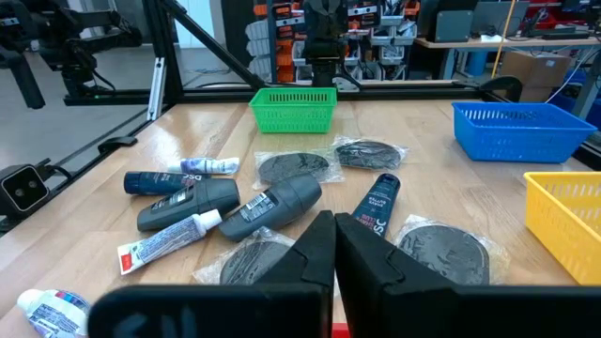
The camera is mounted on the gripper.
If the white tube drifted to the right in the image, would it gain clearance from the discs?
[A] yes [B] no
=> [B] no
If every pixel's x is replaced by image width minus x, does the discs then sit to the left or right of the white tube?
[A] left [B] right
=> [A] left
